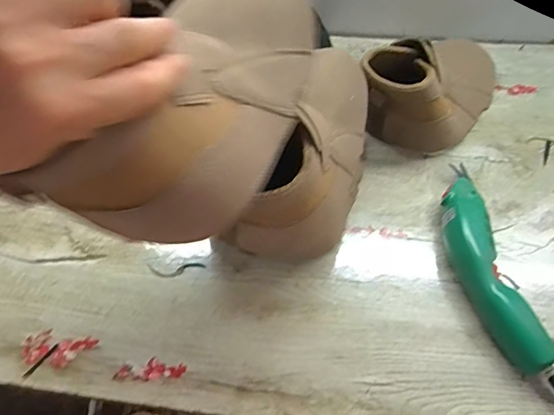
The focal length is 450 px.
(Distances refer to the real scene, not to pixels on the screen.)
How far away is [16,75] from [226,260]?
363 mm

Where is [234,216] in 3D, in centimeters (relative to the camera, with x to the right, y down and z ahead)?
(-2.6, 0.5, 27.6)

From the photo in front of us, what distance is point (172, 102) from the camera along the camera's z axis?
0.235 metres

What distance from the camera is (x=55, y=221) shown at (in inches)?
21.43

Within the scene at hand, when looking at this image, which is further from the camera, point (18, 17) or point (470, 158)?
point (470, 158)

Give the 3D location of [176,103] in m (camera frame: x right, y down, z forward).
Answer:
(-0.053, -0.055, 0.237)

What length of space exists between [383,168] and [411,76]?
12.0 centimetres

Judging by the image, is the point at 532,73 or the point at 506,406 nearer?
the point at 506,406

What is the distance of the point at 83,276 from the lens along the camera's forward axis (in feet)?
1.644

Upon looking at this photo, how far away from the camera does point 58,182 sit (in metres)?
0.213

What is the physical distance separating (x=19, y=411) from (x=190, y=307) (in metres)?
0.556

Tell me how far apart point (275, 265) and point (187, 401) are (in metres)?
0.166

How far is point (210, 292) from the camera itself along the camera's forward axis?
48.6 cm

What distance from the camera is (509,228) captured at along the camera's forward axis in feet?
1.736

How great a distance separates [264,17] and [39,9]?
0.573ft

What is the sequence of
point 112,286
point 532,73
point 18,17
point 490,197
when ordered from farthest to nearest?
point 532,73
point 490,197
point 112,286
point 18,17

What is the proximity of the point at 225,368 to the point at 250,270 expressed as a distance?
11.0 centimetres

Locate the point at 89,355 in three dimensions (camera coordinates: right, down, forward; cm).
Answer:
(-18.5, 14.7, 44.5)

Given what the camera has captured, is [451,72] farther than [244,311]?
Yes

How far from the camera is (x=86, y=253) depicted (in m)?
0.520

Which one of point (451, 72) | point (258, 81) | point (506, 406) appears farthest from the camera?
point (451, 72)

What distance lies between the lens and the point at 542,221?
0.535 meters

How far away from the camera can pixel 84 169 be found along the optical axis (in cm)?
21.4
